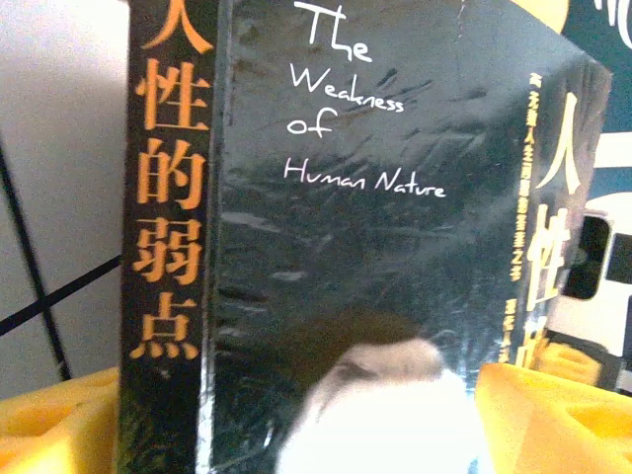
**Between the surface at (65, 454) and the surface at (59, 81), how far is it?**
~11.8 cm

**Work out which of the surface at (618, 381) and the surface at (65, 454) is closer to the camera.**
The surface at (65, 454)

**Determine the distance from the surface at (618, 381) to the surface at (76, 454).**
~17.5 cm

